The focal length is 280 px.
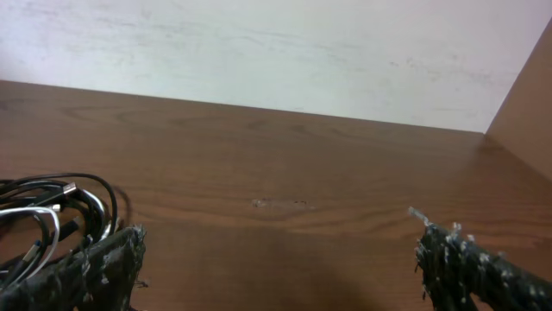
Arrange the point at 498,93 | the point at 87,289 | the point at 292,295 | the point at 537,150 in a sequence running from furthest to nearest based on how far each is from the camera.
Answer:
the point at 498,93 → the point at 537,150 → the point at 292,295 → the point at 87,289

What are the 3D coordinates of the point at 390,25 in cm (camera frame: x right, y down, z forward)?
(22.5, -24.7, 53.4)

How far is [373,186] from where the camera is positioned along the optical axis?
42.4cm

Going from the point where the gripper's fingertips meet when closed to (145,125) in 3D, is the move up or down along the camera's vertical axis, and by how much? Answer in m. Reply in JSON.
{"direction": "up", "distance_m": 0.085}

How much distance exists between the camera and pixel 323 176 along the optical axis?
1.402 ft

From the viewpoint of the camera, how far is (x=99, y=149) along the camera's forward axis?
41.5cm

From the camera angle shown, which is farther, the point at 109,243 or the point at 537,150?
the point at 537,150

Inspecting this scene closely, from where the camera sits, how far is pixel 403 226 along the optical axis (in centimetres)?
35.6

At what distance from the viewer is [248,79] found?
584 millimetres

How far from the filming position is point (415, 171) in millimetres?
474

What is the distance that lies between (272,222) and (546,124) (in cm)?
56.8

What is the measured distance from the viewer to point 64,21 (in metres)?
0.52

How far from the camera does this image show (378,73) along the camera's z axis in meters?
0.58

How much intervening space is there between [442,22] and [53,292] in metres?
0.66

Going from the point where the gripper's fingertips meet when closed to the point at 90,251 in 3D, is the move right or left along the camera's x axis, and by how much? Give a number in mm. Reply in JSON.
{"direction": "left", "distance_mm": 51}

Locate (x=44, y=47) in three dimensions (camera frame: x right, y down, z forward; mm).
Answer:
(-448, -209, 543)

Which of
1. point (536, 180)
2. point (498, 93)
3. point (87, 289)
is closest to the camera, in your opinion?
point (87, 289)

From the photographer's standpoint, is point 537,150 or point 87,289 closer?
point 87,289

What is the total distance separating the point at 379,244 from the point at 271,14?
43.4 centimetres

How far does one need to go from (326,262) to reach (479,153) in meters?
0.47

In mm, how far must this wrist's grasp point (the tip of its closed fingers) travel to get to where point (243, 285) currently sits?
190

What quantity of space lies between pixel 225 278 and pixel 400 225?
0.752 ft

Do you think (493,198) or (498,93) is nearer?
(493,198)

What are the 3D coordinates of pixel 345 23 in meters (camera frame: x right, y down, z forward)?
(0.138, -0.249, 0.532)

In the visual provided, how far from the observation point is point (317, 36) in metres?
0.54

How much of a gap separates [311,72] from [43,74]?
0.55 m

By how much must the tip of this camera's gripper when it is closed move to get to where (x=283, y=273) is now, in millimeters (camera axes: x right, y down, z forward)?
(10, 83, 182)
